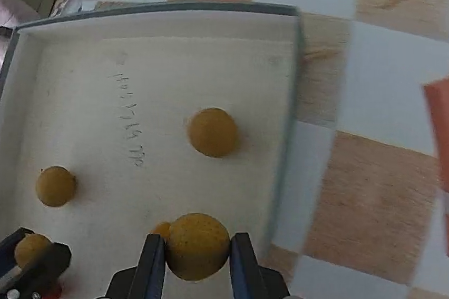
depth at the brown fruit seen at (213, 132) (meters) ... 0.16
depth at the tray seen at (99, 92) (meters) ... 0.21
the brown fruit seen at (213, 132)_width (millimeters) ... 25
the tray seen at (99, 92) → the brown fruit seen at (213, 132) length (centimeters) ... 10
